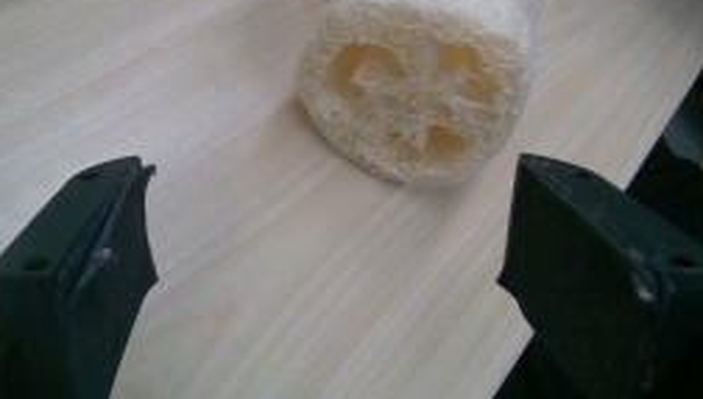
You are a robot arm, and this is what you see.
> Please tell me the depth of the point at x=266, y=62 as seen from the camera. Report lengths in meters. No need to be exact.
0.20 m
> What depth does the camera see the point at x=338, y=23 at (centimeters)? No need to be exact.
16 cm
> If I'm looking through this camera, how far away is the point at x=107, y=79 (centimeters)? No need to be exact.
17 cm
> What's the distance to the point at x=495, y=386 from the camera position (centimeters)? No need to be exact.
19 cm
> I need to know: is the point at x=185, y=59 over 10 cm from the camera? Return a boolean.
true
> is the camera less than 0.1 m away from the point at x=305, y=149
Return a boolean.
false
